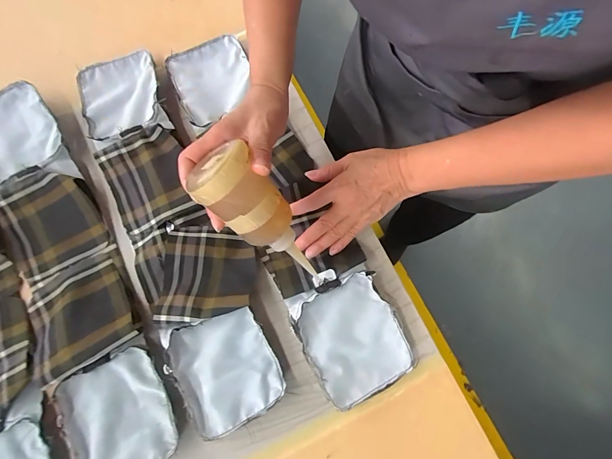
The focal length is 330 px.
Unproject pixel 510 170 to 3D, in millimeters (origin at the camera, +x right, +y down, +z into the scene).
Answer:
(185, -54, 299)

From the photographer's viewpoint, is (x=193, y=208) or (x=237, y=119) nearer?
(x=237, y=119)

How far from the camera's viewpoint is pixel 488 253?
1.219m

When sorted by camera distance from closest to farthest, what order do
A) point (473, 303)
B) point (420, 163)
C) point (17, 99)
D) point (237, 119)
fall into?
point (237, 119), point (420, 163), point (17, 99), point (473, 303)

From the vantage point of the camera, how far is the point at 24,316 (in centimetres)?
41.1

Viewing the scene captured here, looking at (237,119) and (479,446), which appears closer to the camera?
(237,119)

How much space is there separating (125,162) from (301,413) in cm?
39.6

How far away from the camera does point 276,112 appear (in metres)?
0.332

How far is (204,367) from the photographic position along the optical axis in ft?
1.271

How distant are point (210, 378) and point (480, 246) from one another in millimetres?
1146

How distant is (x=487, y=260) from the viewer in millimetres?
1211

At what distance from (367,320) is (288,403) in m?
0.137

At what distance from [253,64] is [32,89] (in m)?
0.342

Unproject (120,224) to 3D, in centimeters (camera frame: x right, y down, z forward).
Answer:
(-24.9, -0.7, 44.4)

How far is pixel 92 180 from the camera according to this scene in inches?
17.74

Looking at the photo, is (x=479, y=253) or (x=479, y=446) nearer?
(x=479, y=446)

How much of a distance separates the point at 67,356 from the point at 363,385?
337 millimetres

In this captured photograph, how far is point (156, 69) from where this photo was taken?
1.593 ft

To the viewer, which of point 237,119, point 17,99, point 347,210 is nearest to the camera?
point 237,119

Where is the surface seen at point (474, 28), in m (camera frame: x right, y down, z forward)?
(0.102, -0.122, 0.201)

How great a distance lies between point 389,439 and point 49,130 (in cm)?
59.9

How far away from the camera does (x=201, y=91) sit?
18.66 inches

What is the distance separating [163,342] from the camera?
1.283 feet
